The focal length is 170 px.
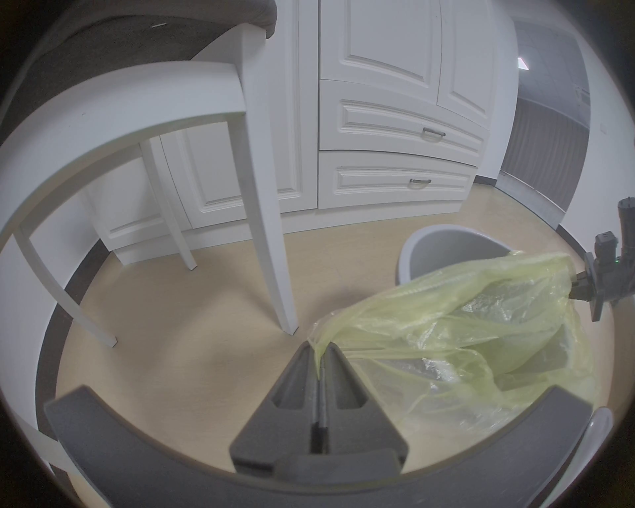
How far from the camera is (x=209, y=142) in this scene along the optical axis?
1.072 ft

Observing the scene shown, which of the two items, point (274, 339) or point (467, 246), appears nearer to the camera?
point (467, 246)

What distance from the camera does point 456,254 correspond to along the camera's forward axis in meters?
0.198

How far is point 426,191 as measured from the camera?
59.7cm

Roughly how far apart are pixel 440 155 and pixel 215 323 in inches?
34.21

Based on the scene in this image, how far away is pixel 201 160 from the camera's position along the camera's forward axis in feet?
1.141

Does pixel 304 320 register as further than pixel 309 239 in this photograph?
No

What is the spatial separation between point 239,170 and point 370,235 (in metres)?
0.511

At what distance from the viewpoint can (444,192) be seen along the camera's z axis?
624mm

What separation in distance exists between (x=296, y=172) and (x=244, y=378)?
0.492m

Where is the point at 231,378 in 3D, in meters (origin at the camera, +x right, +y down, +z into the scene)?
(-0.155, 0.222, 0.247)

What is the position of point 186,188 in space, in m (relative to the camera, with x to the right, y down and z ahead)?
(-0.353, -0.179, 0.377)

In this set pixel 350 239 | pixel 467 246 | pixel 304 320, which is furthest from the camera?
pixel 350 239

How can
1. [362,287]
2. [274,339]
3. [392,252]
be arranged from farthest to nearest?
[392,252], [362,287], [274,339]

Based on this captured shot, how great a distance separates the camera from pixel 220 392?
22.6cm

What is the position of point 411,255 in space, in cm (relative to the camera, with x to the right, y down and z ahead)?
(8.8, 0.1, 14.8)

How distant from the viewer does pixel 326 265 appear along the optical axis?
1.533 ft

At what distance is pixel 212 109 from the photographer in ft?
0.238

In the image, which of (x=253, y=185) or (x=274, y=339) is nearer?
(x=253, y=185)

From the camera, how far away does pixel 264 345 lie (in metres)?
0.300

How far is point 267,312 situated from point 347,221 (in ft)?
1.365

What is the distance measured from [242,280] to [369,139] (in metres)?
0.524

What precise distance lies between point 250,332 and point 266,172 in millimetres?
308
